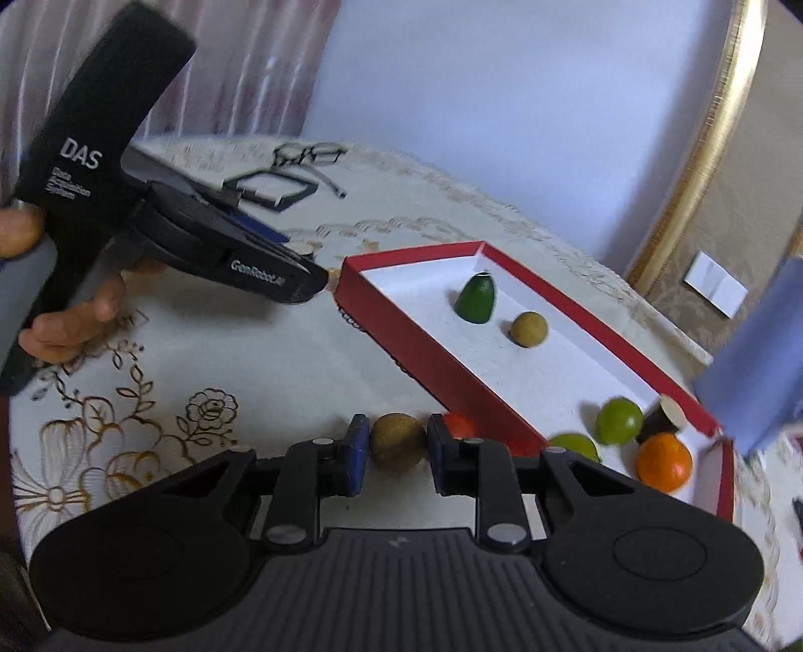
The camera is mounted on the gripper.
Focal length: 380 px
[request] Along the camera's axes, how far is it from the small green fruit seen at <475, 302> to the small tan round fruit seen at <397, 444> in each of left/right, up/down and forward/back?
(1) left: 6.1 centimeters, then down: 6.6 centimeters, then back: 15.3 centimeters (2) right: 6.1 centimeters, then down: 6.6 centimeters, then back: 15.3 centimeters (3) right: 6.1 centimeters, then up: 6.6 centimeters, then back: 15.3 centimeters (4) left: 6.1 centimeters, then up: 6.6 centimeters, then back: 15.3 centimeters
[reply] 1
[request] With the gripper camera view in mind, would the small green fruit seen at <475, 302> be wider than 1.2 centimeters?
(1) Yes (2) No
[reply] 1
